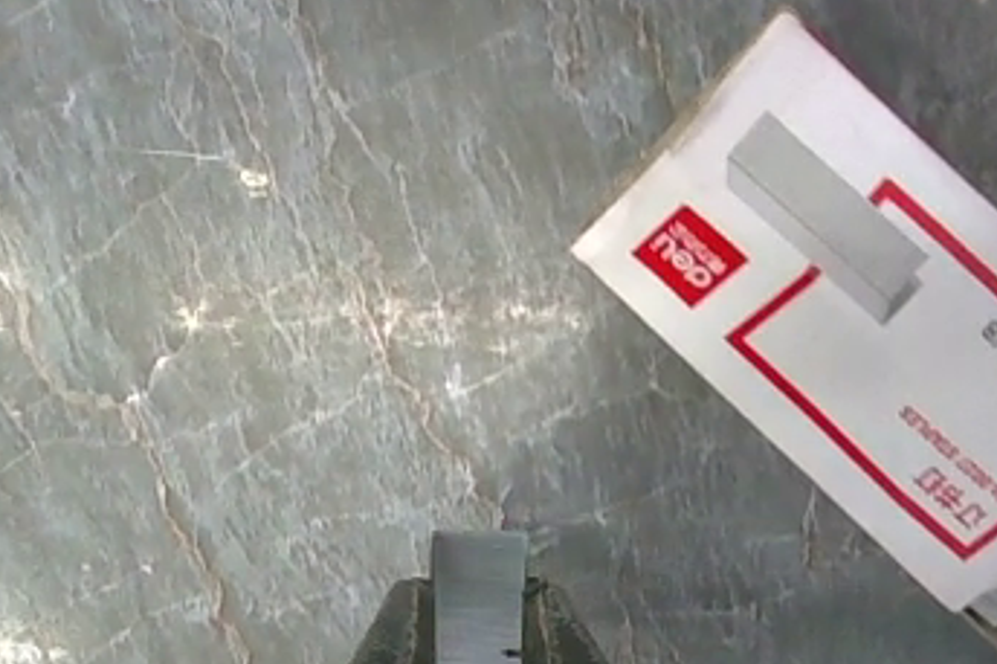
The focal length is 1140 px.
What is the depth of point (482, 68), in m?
0.148
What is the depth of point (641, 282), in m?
0.135
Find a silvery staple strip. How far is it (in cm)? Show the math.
Location: (781, 181)
Edge pixels: (740, 143), (909, 293)
Size in pixels = sqrt((909 - 740)^2 + (293 - 143)^2) = 226 px
Real size ≈ 2.6 cm
Depth = focal length * real size / size in pixels = 1140 * 2.6 / 226 = 13.1 cm
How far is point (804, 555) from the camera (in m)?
0.159
